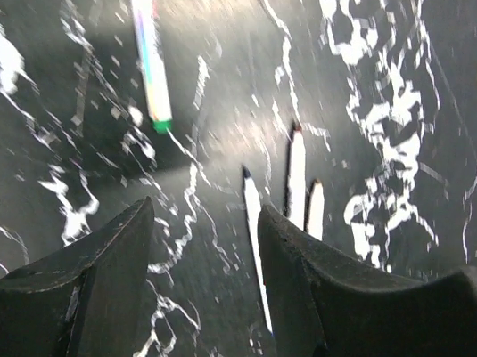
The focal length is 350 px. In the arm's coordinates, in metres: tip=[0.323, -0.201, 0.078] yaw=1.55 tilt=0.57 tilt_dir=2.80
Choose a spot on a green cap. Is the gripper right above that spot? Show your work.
Green cap: pixel (163, 127)
Going straight down, the gripper lands at: (183, 160)
Error right in the image: about -0.011 m
Error up in the image: about 0.022 m
Image right, in the arm's axes = (cos(yaw), sin(yaw)) = (cos(1.55), sin(1.55)) = (0.021, 1.000)
Image up, in the arm's axes = (-sin(yaw), cos(yaw)) = (-1.000, 0.021)
Move = error right * image right + error up * image up = -0.011 * (0.021, 1.000) + 0.022 * (-1.000, 0.021) = (-0.022, -0.011) m
Target = tip + move = (0.323, -0.201) + (-0.022, -0.011) = (0.301, -0.212) m
Length of the move = sqrt((-0.022)^2 + (-0.011)^2) = 0.025 m
Lined up (within 0.02 m)? 0.025 >= 0.02, so no
